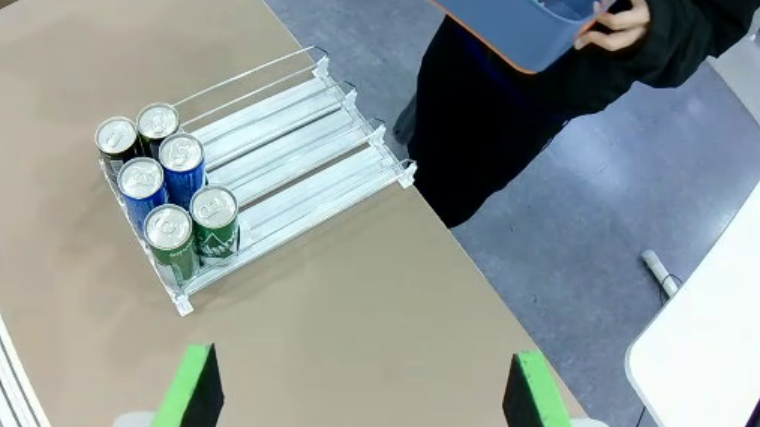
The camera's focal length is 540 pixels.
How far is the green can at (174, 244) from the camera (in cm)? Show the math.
Actual span ≈ 4.5 cm
Opposite edges: (152, 250), (193, 239)
Span in the image = √((193 - 152)² + (250 - 239)²) = 42 px
Distance from the camera = focal length × actual span / span in the image = 540 × 4.5 / 42 = 57.9 cm
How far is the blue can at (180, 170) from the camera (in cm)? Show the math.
Actual span ≈ 4.4 cm
Opposite edges: (165, 172), (204, 169)
Span in the image = √((204 - 165)² + (172 - 169)²) = 39 px
Distance from the camera = focal length × actual span / span in the image = 540 × 4.4 / 39 = 60.9 cm
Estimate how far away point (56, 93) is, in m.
0.744
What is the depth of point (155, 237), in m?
0.538
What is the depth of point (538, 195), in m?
1.960
